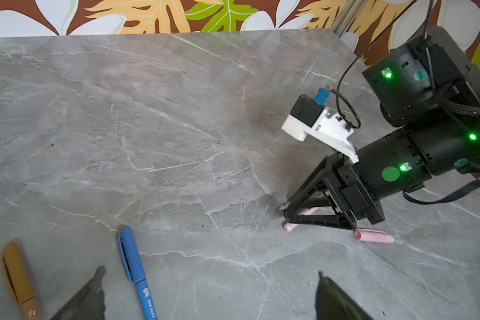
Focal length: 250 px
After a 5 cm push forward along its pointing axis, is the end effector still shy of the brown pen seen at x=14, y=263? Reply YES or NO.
YES.
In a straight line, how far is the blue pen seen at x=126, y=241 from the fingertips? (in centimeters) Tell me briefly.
I estimate 21.5 cm.
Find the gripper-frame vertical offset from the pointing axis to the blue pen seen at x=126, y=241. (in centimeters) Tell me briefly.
Go 12.5 cm down.
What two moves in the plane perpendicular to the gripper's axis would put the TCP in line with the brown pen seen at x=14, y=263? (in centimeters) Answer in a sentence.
It's 19.1 cm to the left and 11.8 cm down in the gripper's frame.
